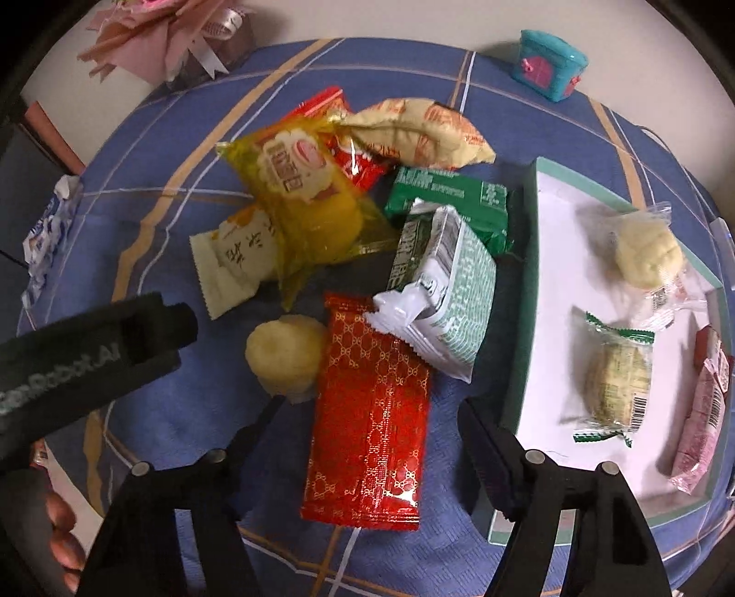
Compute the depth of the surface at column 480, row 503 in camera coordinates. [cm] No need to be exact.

Somewhere near 12 centimetres.

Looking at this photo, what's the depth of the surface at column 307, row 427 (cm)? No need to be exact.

About 14 centimetres.

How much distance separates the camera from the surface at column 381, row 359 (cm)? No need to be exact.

Roughly 13 centimetres from the viewpoint.

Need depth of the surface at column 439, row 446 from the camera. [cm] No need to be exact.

Around 13 centimetres.

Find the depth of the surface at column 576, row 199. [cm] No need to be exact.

16 centimetres, roughly.

